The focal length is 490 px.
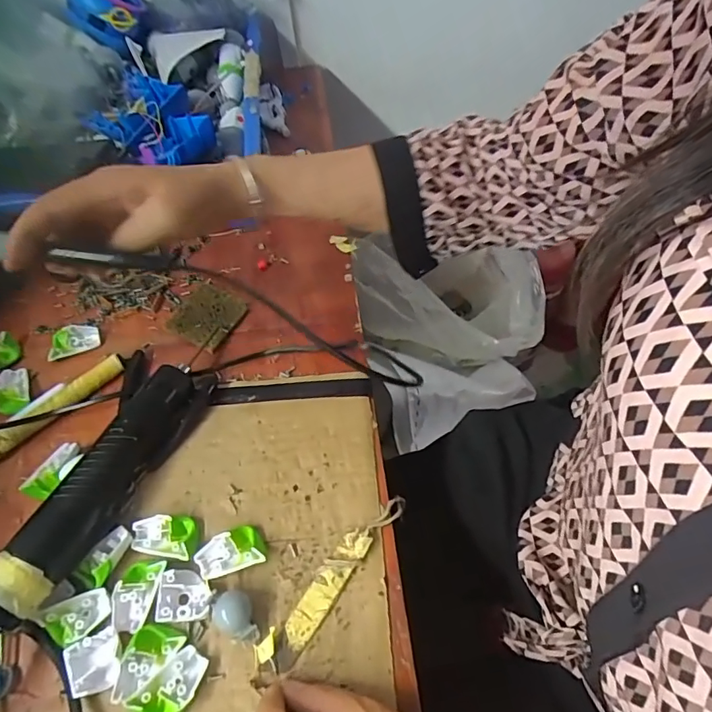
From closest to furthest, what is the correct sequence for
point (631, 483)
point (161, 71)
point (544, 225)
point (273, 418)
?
point (631, 483) < point (544, 225) < point (273, 418) < point (161, 71)

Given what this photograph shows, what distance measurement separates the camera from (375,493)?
367mm

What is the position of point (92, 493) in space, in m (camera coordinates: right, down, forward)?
(-0.177, 0.093, 0.330)

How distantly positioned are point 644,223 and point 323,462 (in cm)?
26.5

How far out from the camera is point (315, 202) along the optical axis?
1.196 ft

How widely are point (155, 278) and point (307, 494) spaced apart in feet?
0.882

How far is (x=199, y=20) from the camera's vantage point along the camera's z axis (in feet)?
1.981

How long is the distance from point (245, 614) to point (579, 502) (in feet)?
0.706

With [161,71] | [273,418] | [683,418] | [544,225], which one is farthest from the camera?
[161,71]

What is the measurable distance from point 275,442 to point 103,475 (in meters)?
0.121

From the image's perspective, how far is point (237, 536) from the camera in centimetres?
34.1

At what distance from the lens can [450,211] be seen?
374mm

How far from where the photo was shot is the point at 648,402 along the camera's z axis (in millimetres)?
184

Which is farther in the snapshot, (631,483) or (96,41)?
(96,41)

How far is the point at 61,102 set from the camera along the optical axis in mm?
541

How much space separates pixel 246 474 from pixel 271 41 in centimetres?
56.7

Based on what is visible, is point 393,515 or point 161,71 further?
point 161,71

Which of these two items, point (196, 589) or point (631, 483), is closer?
point (631, 483)

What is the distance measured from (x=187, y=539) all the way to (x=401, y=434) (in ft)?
1.132

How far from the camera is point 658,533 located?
0.193m

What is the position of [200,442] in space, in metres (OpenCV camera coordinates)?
(-0.124, 0.068, 0.389)

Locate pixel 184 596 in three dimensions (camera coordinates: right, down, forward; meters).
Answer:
(-0.115, 0.160, 0.327)

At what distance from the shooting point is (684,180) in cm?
18.5
